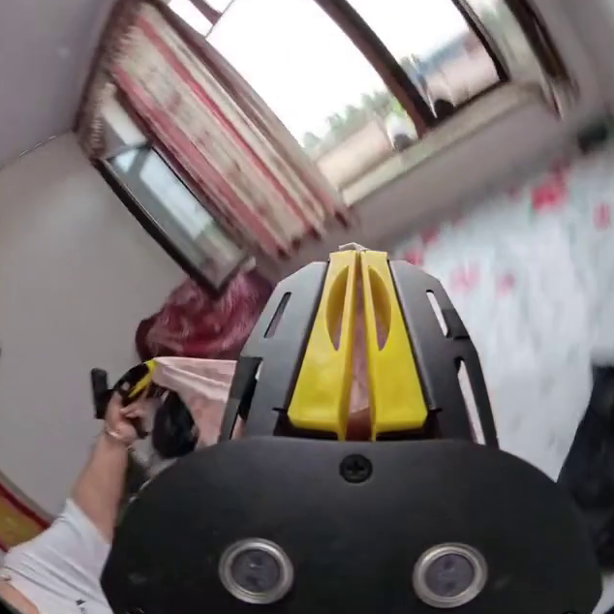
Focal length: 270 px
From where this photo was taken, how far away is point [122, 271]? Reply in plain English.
The depth of point [122, 271] is 204.0 centimeters.
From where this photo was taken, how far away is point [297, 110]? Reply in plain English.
The depth of point [297, 110] is 140.4 centimeters.
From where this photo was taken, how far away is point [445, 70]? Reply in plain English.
The depth of point [445, 70] is 96.6 centimeters.
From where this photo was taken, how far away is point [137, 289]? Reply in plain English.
The depth of point [137, 289] is 210.7 centimeters.
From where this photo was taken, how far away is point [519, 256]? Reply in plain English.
The depth of point [519, 256] is 83.3 centimeters.
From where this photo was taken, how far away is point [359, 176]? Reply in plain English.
The depth of point [359, 176] is 162.0 centimeters.
